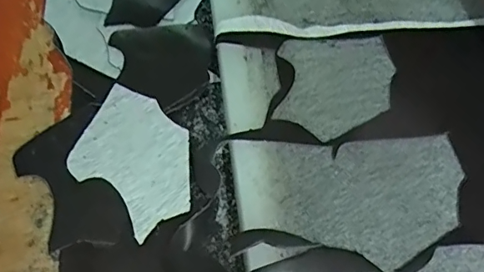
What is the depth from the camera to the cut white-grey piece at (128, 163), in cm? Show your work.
Edge pixels: (94, 115), (188, 211)
Actual size across the line of sight ≈ 11.6 cm
Size in the image = sqrt((188 - 94)^2 + (211 - 115)^2) = 134 px
Focal length ≈ 490 px
Distance = focal length * actual size / size in the image = 490 * 11.6 / 134 = 42.4 cm
